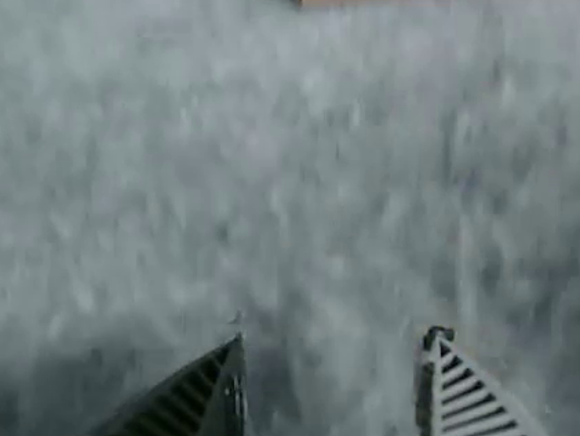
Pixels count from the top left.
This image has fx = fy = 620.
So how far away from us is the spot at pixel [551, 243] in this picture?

17.5 centimeters

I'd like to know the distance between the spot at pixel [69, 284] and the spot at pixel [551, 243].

13.6 centimeters

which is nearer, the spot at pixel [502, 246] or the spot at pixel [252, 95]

The spot at pixel [502, 246]

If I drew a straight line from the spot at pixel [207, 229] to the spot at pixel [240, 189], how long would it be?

1.6 centimeters

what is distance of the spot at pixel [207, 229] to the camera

18.3 centimeters

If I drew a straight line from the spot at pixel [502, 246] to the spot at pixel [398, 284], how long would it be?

3.1 centimeters

